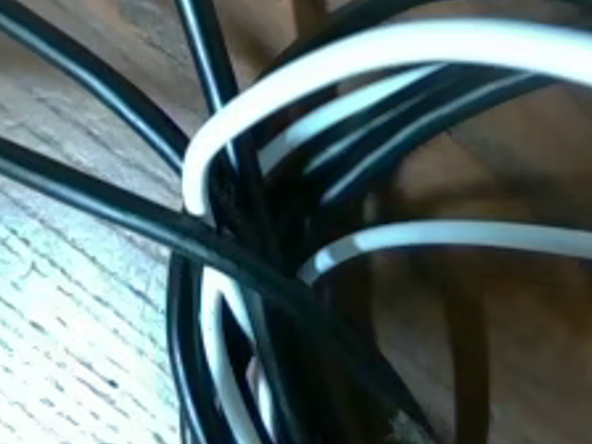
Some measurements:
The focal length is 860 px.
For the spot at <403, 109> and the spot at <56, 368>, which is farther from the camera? The spot at <56, 368>.
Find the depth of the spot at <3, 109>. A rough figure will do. 14 centimeters.
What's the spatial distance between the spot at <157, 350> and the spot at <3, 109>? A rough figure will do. 5 centimeters.
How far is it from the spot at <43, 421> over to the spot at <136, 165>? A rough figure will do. 5 centimeters.
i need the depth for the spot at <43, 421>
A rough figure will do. 14 centimeters.
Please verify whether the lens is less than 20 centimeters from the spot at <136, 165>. Yes.
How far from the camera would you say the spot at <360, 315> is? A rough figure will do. 13 centimeters.
